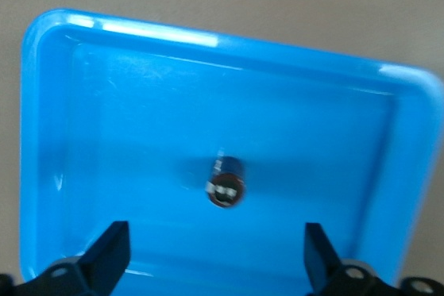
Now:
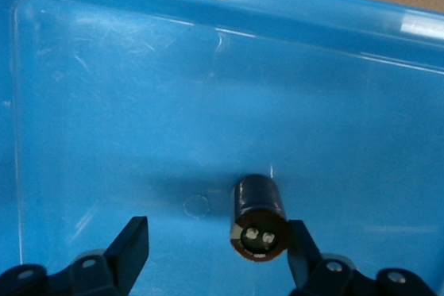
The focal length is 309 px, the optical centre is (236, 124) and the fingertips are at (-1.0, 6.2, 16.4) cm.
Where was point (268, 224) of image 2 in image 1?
[231, 184]
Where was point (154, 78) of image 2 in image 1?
[159, 93]
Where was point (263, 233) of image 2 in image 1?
[228, 189]
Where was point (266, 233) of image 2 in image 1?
[231, 189]
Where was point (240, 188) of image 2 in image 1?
[215, 162]
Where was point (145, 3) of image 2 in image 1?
[153, 47]
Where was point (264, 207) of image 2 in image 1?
[228, 172]
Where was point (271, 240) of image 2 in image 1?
[234, 194]
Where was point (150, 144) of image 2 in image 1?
[156, 136]
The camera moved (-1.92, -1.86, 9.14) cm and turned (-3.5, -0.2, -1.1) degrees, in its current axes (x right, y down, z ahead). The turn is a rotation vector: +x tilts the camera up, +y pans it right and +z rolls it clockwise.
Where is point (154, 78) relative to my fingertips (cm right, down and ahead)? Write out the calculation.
Match in image 1: (159, 93)
Lens distortion: small
Corrected for the turn = (159, 93) rotated by (3.5, 0.2, 1.1) degrees = (160, 72)
Parallax in x = 160 - 154 = 6 px, too small to triangulate
Depth by eye ≈ 16.8 cm
Right of the camera = (x - centre x) · depth / focal length = (154 - 236) · 16.8 / 309 = -4.5 cm
Down from the camera = (y - centre y) · depth / focal length = (78 - 124) · 16.8 / 309 = -2.5 cm
Offset = (right, down, depth) - fingertips = (-4.5, -2.5, 16.8) - (-1.0, 6.2, 16.4) = (-3.5, -8.7, 0.4) cm
If I closed now, would that point be between the fingertips? no
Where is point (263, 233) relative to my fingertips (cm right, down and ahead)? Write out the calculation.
Match in image 1: (228, 189)
Lens distortion: small
Corrected for the turn = (228, 189) rotated by (3.5, 0.2, 1.1) degrees = (228, 169)
Parallax in y = 169 - 233 = -64 px
Pixels from centre = 169 - 124 = 45 px
Depth = (focal length · move down - pixels from centre · move ahead) / parallax = (309 · (-1.86) - 45 · 9.14) / (-64) = (-574.74 - 411.3) / (-64) = -986.04 / (-64) = 15.4 cm
Right of the camera = (x - centre x) · depth / focal length = (263 - 236) · 15.4 / 309 = 1.3 cm
Down from the camera = (y - centre y) · depth / focal length = (233 - 124) · 15.4 / 309 = 5.4 cm
Offset = (right, down, depth) - fingertips = (1.3, 5.4, 15.4) - (-1.0, 6.2, 16.4) = (2.3, -0.8, -1.0) cm
If I closed now, would that point be between the fingertips? maybe
